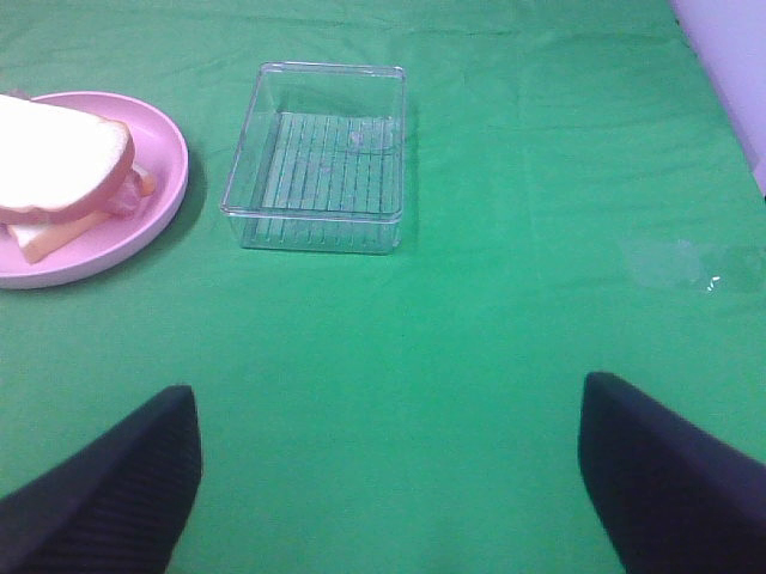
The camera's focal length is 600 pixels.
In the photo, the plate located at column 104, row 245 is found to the left of the gripper.
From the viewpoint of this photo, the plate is 17.9in away.
